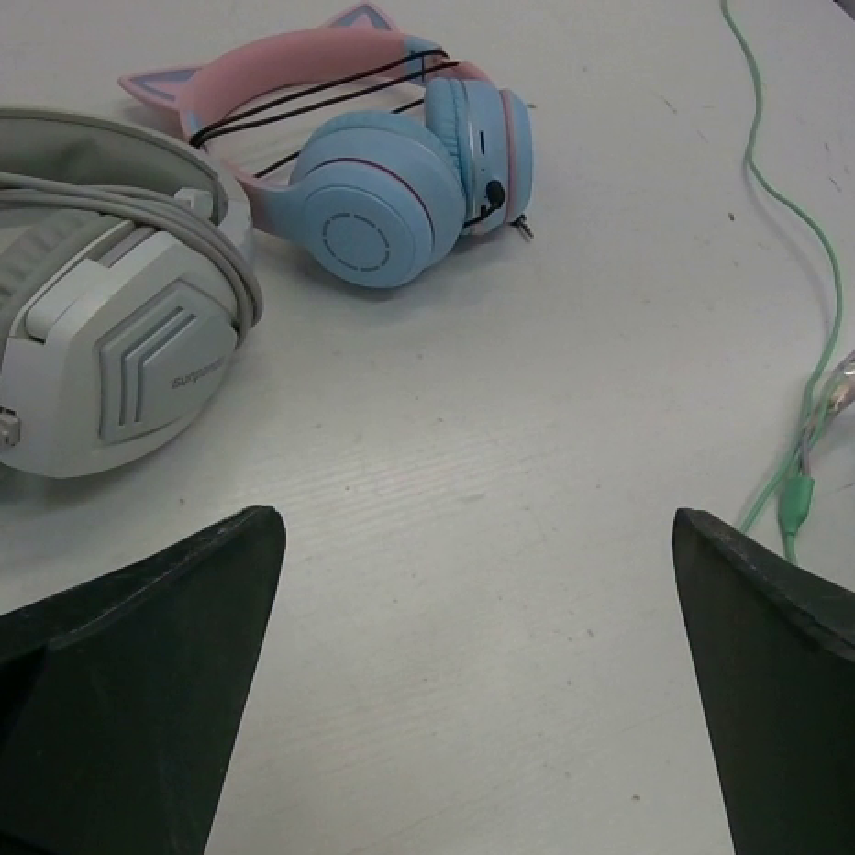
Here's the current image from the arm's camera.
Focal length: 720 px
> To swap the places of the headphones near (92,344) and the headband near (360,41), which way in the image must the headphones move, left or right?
right
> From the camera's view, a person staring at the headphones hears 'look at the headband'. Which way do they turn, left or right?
right
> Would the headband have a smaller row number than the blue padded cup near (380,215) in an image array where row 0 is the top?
yes
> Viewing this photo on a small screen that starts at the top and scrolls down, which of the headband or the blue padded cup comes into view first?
the headband
